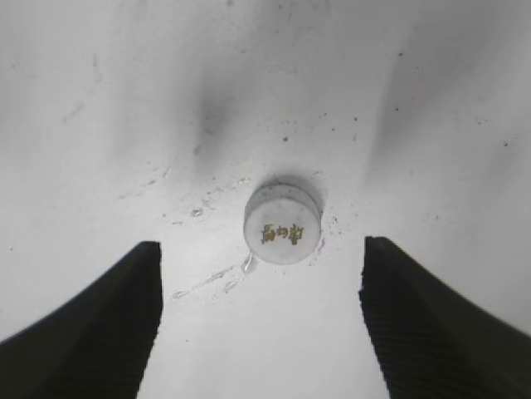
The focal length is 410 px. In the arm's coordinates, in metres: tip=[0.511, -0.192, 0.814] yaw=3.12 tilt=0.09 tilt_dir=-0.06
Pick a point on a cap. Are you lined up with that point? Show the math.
Cap: pixel (282, 223)
Going straight down, the gripper lands at: (269, 223)
Error right in the picture ≈ 0.004 m
Error up in the picture ≈ 0.001 m
Picture right, in the arm's axes = (cos(yaw), sin(yaw)) = (cos(3.12), sin(3.12)) = (-1.000, 0.022)
Picture up, in the arm's axes = (-sin(yaw), cos(yaw)) = (-0.022, -1.000)
Move = error right × picture right + error up × picture up = 0.004 × (-1.000, 0.022) + 0.001 × (-0.022, -1.000) = (-0.004, -0.001) m
Goal = tip + move = (0.511, -0.192) + (-0.004, -0.001) = (0.507, -0.193) m
Distance to move = √((-0.004)² + (-0.001)²) = 0.004 m
Lined up (within 0.02 m)? 0.004 < 0.02, so yes
